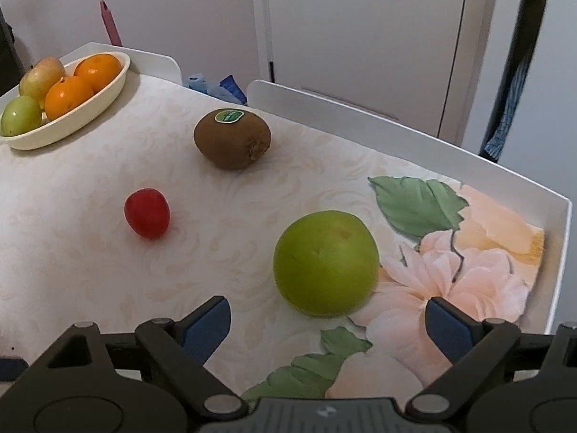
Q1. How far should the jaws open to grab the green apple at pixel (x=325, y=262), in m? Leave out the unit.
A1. 0.053

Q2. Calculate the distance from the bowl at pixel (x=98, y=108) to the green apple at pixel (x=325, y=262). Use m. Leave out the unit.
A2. 0.315

